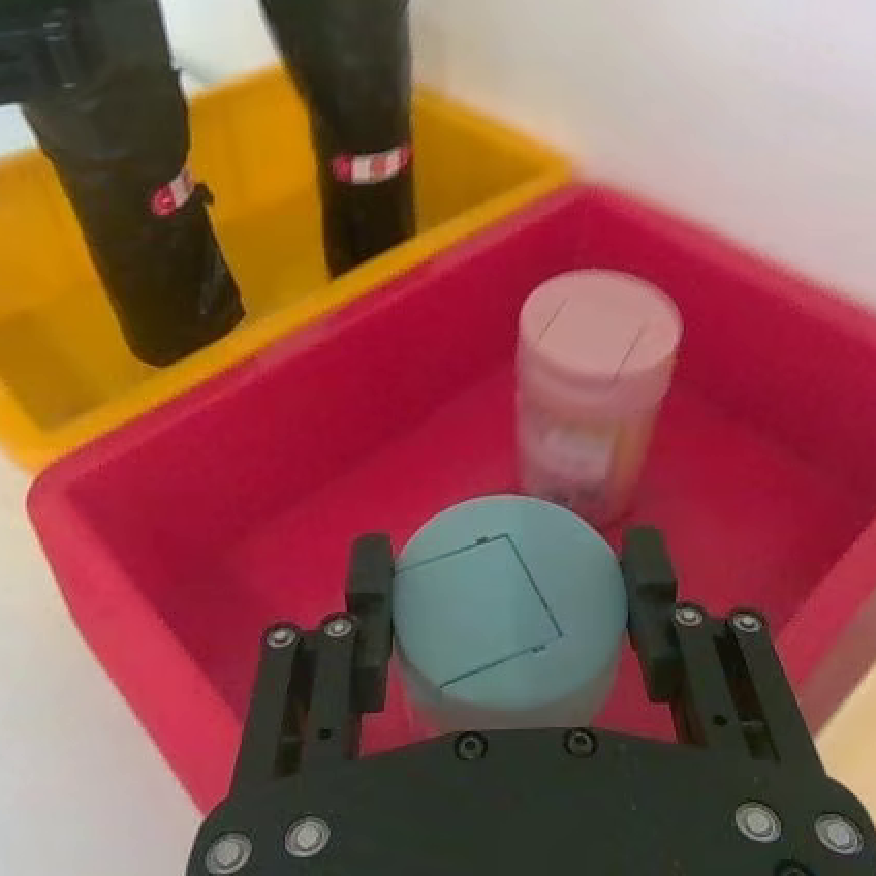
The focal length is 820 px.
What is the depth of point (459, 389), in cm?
32.9
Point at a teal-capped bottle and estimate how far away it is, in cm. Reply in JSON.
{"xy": [505, 631], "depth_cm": 14.8}
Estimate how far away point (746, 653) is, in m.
0.14
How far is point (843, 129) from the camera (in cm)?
26.1
